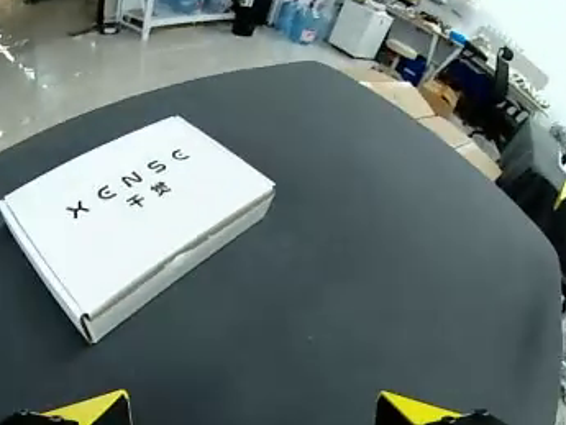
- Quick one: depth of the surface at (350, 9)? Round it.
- 340 cm.
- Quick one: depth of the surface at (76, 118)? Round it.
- 37 cm.
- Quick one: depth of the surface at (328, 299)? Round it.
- 29 cm.
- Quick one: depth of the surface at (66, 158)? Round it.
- 32 cm.
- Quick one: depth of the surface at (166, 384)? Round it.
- 20 cm.
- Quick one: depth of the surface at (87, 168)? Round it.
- 26 cm.
